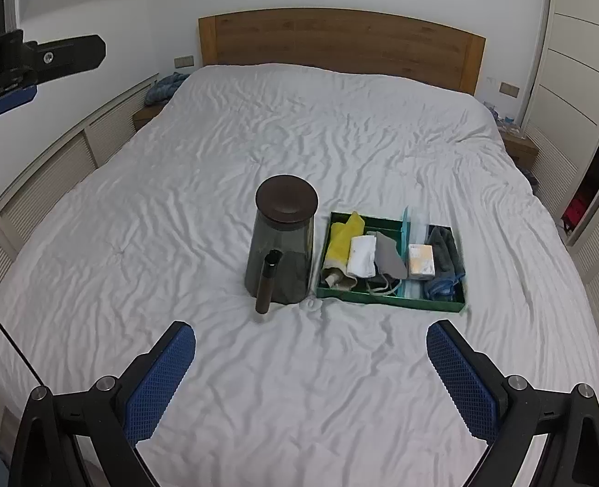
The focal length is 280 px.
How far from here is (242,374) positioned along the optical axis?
42.2 cm

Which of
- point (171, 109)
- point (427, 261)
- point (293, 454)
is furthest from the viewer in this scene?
point (171, 109)

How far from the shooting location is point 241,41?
142.5cm

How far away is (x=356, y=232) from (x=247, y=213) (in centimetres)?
26.6

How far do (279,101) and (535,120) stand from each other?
1.660m

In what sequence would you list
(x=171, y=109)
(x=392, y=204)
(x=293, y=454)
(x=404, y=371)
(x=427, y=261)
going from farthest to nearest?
(x=171, y=109)
(x=392, y=204)
(x=427, y=261)
(x=404, y=371)
(x=293, y=454)

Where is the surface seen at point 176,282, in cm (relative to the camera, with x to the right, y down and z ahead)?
(-25.8, 8.1, 55.0)

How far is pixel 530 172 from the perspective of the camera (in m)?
1.340

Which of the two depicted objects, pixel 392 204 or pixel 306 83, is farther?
pixel 306 83

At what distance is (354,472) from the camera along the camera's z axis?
1.023 ft

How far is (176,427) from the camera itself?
1.157 feet

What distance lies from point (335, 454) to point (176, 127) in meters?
1.240

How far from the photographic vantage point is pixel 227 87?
1.235m

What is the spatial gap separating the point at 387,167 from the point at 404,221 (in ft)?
0.876

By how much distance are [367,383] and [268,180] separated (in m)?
0.354

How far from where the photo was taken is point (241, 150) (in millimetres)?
897

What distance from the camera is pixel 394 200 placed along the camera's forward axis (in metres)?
0.711

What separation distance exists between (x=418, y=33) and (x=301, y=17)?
2.306 feet

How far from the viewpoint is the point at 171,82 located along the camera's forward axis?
1592 millimetres

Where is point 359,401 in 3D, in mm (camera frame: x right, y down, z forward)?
(93, 250, 391)

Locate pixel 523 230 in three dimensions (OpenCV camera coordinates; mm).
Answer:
(633, -36, 616)

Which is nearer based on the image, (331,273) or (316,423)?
(316,423)

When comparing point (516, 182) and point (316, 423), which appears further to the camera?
point (516, 182)
